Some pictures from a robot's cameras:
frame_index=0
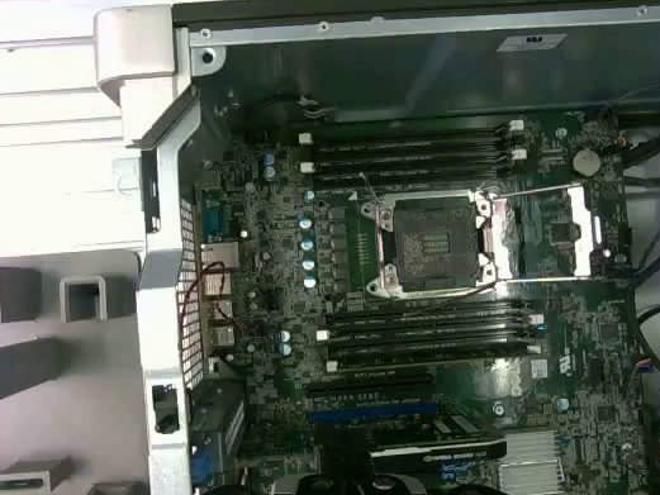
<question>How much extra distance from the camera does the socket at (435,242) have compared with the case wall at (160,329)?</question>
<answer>My estimate is 6.3 inches.</answer>
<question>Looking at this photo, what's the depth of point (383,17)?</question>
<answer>Somewhere near 8.5 inches.</answer>
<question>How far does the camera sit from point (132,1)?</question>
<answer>It's 15.0 inches away.</answer>
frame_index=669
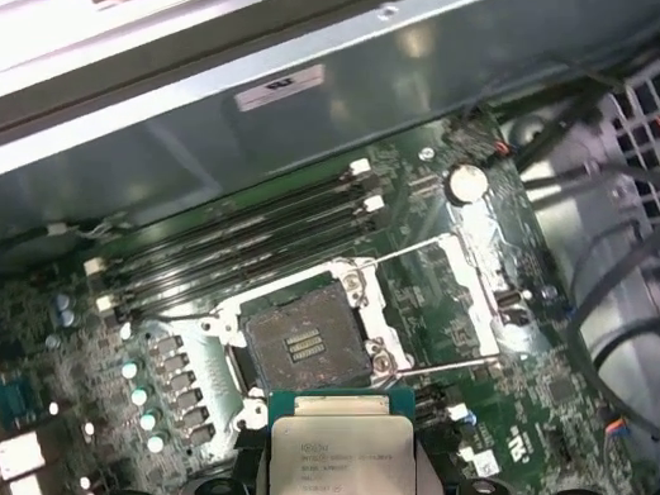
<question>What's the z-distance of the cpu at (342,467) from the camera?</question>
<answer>Somewhere near 5.6 inches.</answer>
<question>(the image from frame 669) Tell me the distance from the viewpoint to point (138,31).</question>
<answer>11.9 inches, roughly.</answer>
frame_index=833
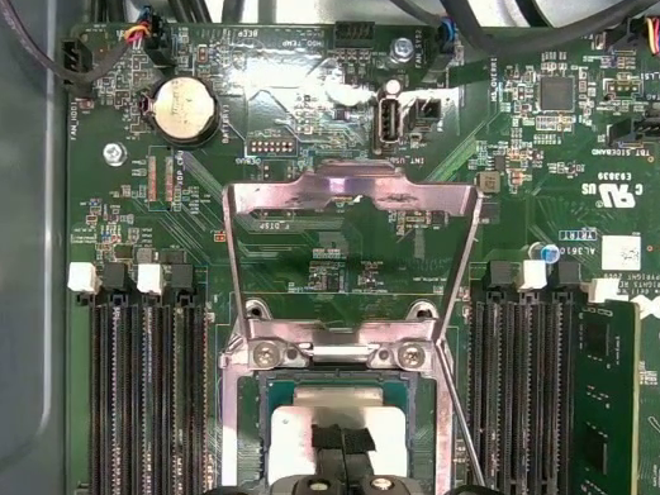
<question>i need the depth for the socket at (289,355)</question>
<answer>6.3 inches from the camera.</answer>
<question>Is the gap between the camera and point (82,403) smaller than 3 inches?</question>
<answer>No.</answer>
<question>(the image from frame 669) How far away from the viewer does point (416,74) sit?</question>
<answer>Close to 8.0 inches.</answer>
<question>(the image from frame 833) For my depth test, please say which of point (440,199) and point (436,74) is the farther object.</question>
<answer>Point (436,74), it's more distant.</answer>
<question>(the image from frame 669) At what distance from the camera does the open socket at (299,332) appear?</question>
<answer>The depth is 10.6 inches.</answer>
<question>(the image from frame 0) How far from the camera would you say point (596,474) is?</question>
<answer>Roughly 14.1 inches from the viewpoint.</answer>
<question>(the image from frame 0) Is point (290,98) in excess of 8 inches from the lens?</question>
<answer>Yes.</answer>
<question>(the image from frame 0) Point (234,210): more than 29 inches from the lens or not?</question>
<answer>No.</answer>
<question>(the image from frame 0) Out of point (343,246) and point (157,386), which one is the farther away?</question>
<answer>The more distant is point (343,246).</answer>
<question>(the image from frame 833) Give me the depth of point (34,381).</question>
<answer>It's roughly 5.9 inches from the lens.</answer>
